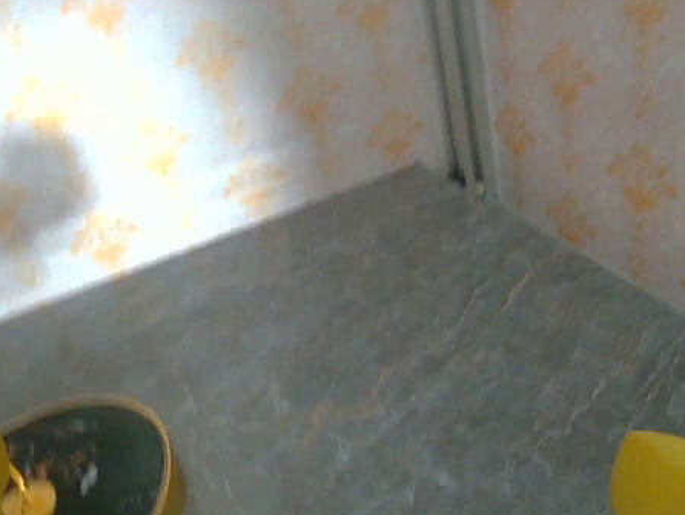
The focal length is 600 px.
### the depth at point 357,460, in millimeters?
Somewhere near 304 mm.

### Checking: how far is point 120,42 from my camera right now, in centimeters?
That's 46.1 cm.

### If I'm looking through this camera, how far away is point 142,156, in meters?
I'd say 0.504 m.

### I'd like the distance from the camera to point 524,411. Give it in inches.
The depth is 12.2 in.

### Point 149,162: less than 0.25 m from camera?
no

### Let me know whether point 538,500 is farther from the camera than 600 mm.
no

